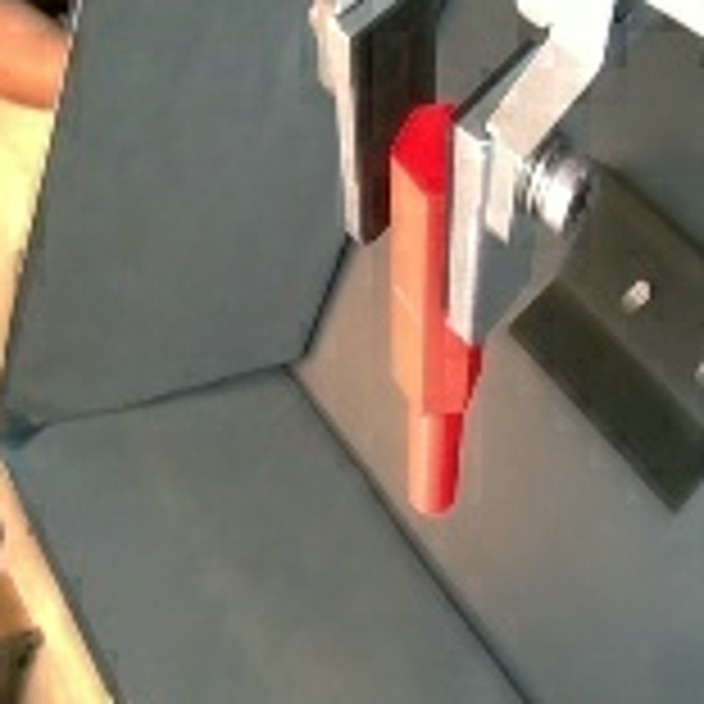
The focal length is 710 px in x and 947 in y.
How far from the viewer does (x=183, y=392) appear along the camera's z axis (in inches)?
22.43

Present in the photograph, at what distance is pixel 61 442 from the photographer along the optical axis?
0.57 metres

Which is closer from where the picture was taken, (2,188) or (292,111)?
(292,111)

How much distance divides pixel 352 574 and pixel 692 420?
0.774 ft

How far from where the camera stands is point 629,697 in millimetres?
401

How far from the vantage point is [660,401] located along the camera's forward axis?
374 mm

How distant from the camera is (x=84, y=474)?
551 mm

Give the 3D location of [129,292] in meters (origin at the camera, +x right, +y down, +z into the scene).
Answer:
(-0.164, -0.032, 0.537)

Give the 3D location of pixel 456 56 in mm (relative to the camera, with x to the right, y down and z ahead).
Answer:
(68, -144, 463)

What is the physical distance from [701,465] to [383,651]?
0.22 metres

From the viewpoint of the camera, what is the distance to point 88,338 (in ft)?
1.80

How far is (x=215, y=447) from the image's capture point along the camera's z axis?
546mm

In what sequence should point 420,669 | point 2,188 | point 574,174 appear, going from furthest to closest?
1. point 2,188
2. point 420,669
3. point 574,174

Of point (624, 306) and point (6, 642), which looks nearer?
point (624, 306)

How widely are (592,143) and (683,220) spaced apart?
6.3 cm

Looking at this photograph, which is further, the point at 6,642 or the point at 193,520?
the point at 6,642

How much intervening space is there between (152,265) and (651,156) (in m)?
0.34

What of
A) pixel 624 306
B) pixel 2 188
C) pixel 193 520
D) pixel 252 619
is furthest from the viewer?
pixel 2 188

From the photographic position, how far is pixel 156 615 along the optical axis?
1.630 feet

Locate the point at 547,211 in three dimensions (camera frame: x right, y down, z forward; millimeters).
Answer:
(30, -16, 109)

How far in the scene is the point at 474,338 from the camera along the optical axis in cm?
13.7

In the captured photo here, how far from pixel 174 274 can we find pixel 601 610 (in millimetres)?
342

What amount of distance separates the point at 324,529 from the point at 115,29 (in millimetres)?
286
